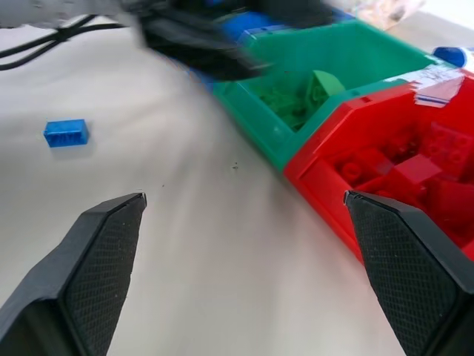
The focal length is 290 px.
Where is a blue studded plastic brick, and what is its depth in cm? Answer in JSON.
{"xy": [69, 133], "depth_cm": 24.9}
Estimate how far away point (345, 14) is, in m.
0.327
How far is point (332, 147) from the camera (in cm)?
21.6
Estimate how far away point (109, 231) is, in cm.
7.3
